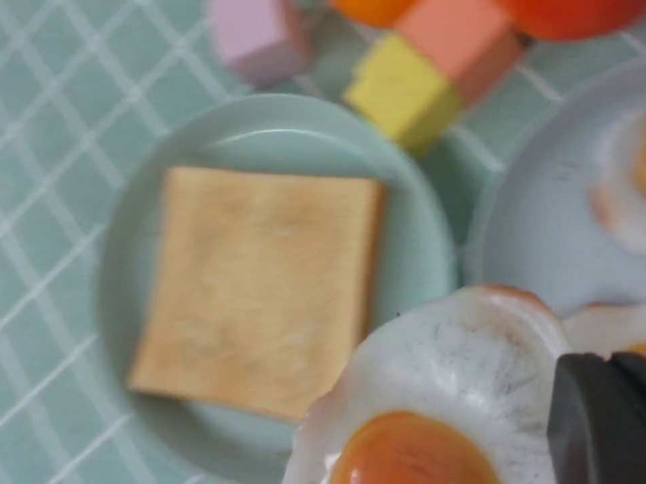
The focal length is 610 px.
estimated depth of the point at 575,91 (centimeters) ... 25.6
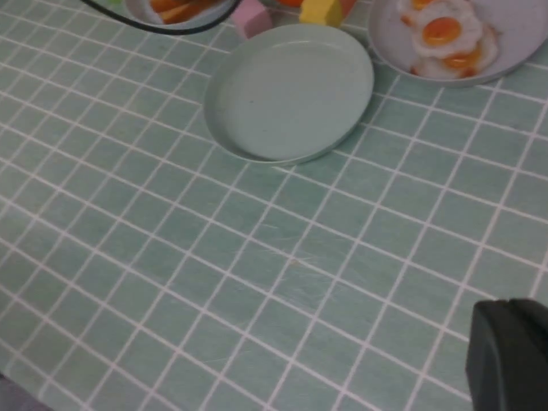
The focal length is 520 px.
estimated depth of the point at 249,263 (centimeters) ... 48.2
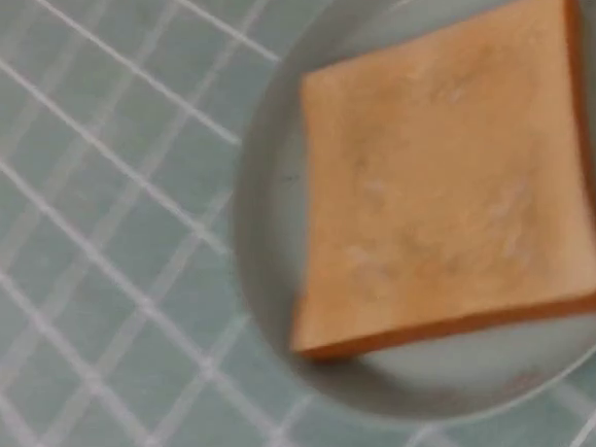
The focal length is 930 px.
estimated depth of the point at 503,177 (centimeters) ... 32.1
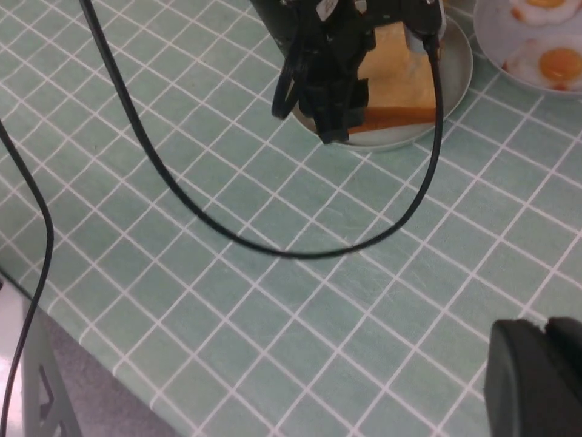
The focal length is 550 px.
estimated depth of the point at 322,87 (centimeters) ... 40.9
